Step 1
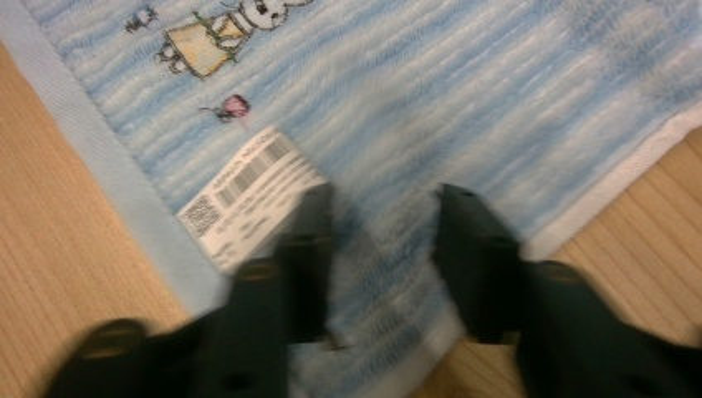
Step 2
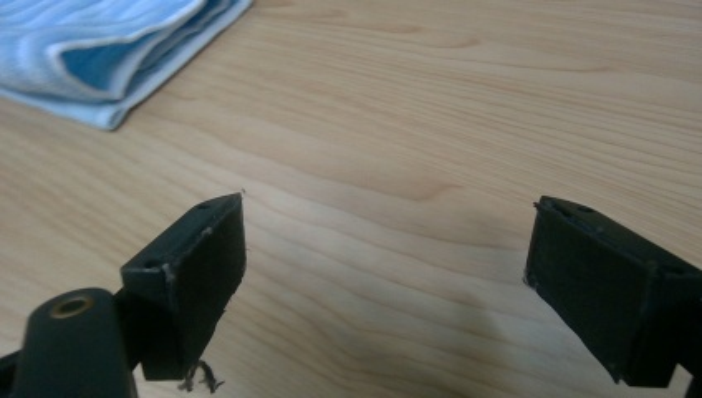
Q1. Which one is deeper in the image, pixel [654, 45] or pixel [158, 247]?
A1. It's pixel [654, 45].

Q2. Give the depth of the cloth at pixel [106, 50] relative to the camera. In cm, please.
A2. 16.5 cm from the camera.

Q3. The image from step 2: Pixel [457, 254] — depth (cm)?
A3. It's roughly 13.1 cm from the lens.

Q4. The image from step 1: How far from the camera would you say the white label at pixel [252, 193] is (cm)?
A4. Close to 11.8 cm.

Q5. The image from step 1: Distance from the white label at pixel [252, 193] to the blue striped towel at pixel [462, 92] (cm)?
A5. Estimated: 8.1 cm.

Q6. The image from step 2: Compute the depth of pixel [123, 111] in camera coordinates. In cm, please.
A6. It's about 17.9 cm away.

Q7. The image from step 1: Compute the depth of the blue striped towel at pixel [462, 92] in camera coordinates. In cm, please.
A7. Somewhere near 12.7 cm.

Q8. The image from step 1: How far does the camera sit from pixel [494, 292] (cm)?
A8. The camera is 7.2 cm from pixel [494, 292].

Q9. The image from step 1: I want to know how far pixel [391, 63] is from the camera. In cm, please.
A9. Around 13.0 cm.

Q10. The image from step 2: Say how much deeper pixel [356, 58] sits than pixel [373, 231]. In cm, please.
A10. The gap is 5.6 cm.

